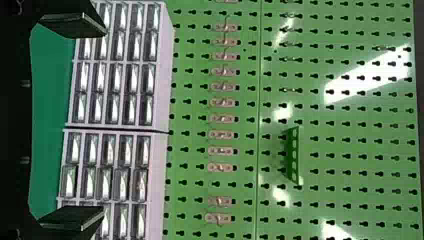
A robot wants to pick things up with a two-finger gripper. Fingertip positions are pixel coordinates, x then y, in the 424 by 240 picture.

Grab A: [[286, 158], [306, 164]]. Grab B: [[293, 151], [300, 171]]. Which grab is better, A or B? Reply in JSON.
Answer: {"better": "A", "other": "too_narrow"}

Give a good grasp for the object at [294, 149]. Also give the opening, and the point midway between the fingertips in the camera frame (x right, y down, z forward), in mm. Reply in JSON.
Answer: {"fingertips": [[284, 150], [308, 165]], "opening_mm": 81, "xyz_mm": [238, 102, 615]}

